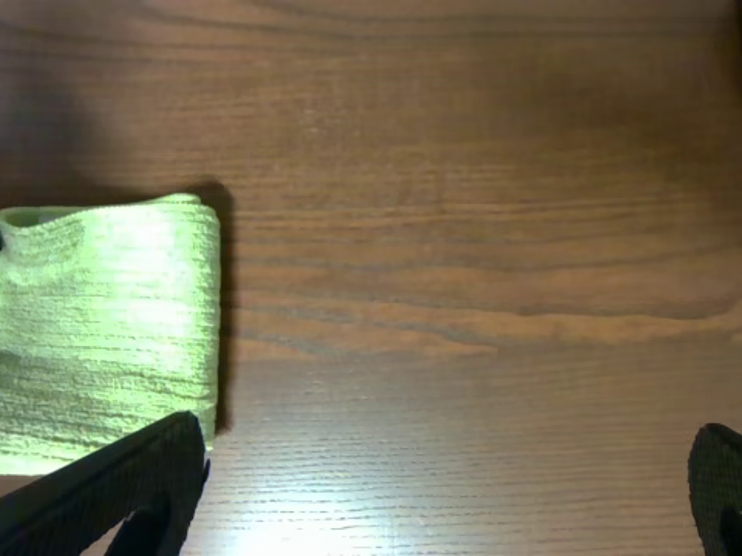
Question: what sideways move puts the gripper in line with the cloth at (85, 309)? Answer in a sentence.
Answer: The sideways correction needed to align the end effector with the cloth at (85, 309) is 8.0in left.

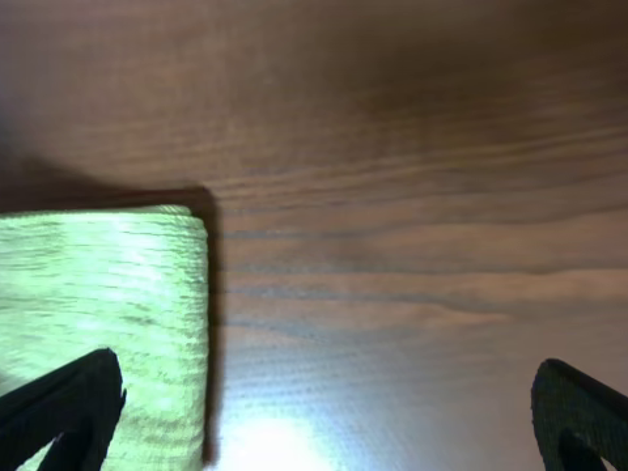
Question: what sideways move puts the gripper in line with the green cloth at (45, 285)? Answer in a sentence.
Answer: The sideways correction needed to align the end effector with the green cloth at (45, 285) is 5.6in left.

